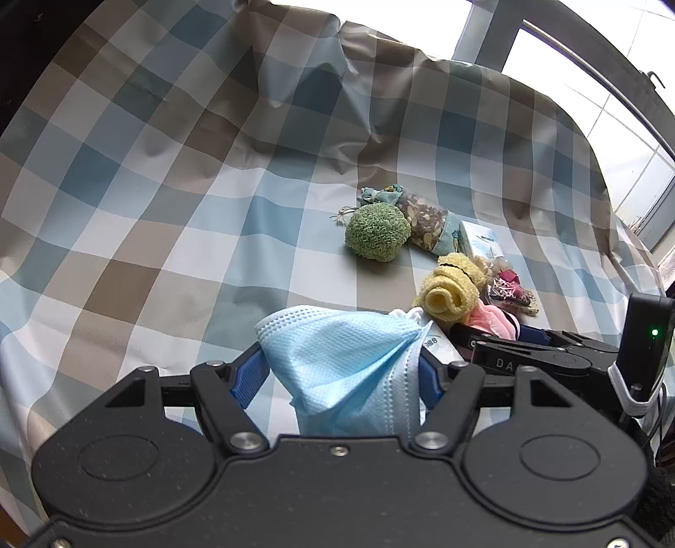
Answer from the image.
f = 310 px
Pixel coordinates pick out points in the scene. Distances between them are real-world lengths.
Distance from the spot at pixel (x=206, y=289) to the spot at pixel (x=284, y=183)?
0.189 metres

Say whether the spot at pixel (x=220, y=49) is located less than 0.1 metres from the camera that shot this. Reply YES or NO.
NO

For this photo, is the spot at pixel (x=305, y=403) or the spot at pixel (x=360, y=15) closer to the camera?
The spot at pixel (x=305, y=403)

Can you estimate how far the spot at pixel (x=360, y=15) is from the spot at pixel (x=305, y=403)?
0.768 metres

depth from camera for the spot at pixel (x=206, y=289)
0.261 metres

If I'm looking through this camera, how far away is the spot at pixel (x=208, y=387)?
0.082 metres

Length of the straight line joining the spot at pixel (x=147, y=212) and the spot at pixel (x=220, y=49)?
0.254 metres

